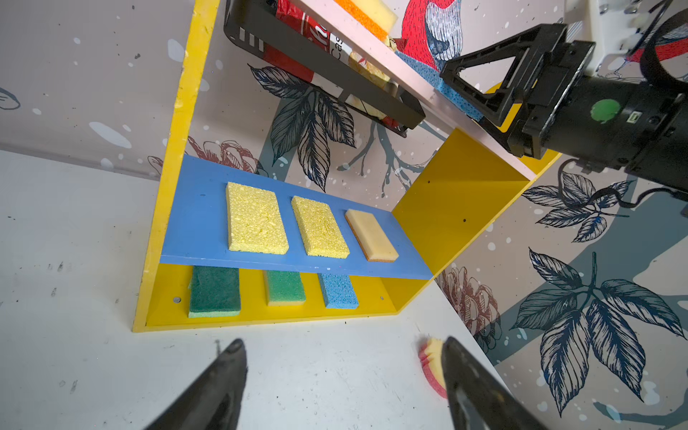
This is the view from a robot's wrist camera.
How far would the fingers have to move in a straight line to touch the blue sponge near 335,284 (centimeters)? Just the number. 44.4
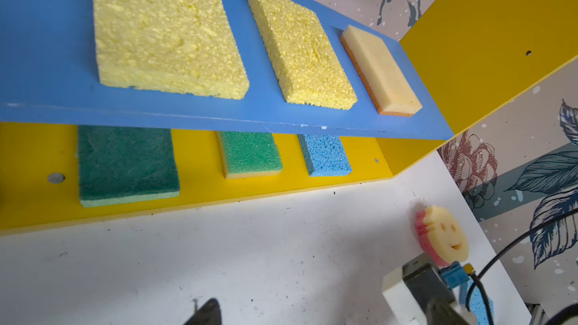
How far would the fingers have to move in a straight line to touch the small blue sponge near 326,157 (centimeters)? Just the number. 28.3
